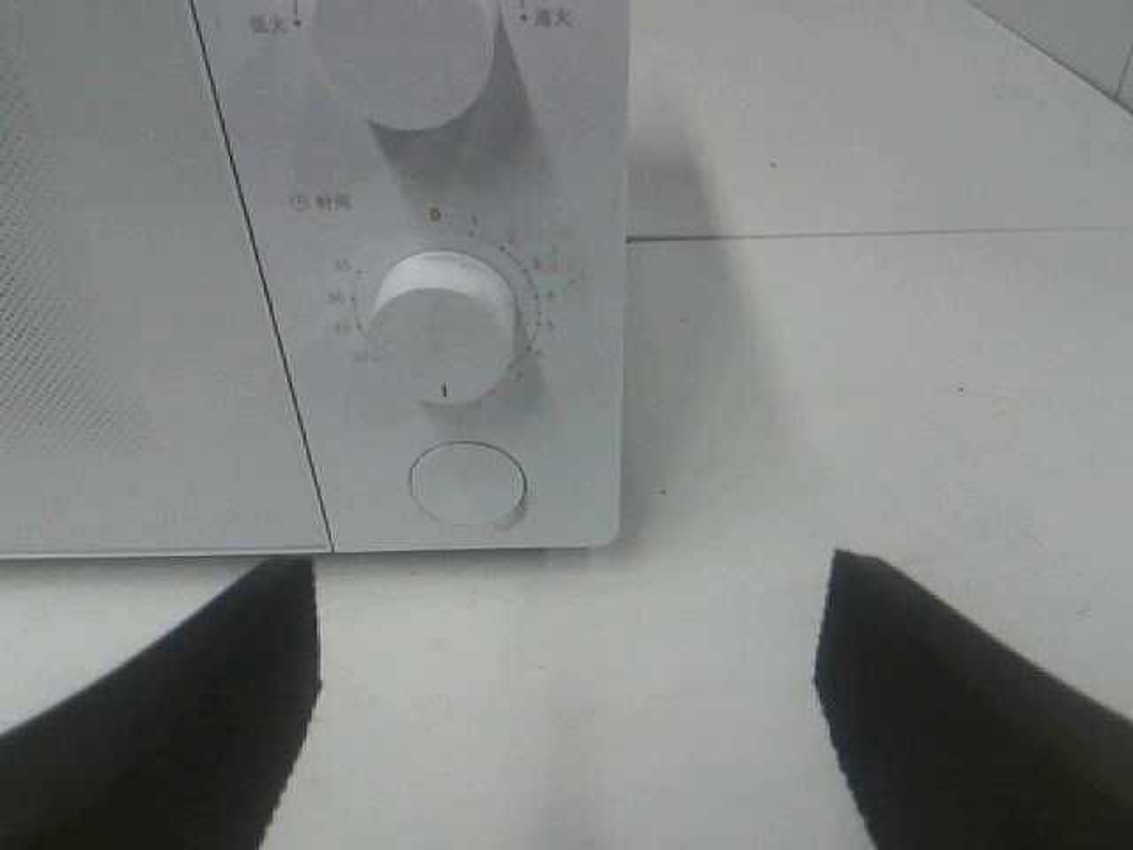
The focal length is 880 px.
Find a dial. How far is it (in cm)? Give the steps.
Pixel: (408, 62)
Edges: (317, 65), (491, 65)
Size in pixels = 491 − 317 = 174 px
Actual size ≈ 3.6 cm
Distance from the camera = focal length × actual size / size in pixels = 880 × 3.6 / 174 = 18.2 cm
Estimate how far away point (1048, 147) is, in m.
0.608
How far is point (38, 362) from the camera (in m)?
0.252
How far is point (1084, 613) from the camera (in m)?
0.290
